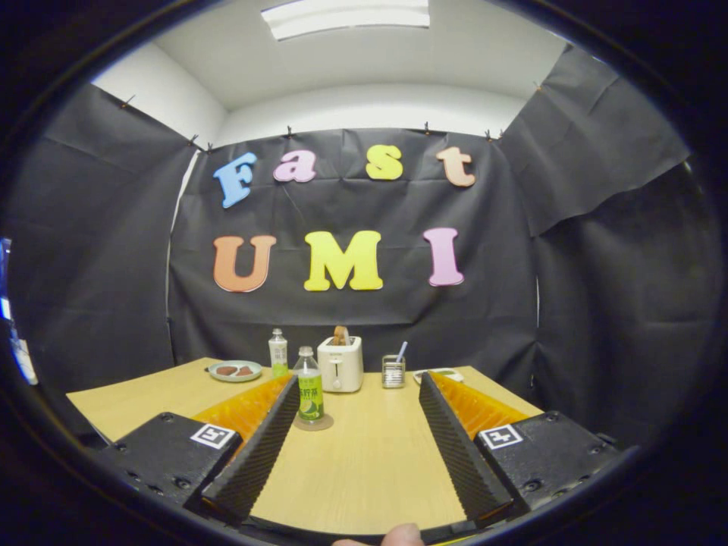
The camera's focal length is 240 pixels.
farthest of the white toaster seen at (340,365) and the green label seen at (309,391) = The white toaster
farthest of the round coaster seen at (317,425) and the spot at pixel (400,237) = The spot at pixel (400,237)
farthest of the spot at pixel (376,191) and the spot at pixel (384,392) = The spot at pixel (376,191)
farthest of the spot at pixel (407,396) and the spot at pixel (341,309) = The spot at pixel (341,309)
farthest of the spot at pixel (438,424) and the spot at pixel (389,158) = The spot at pixel (389,158)
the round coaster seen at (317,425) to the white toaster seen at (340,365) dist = 237 mm
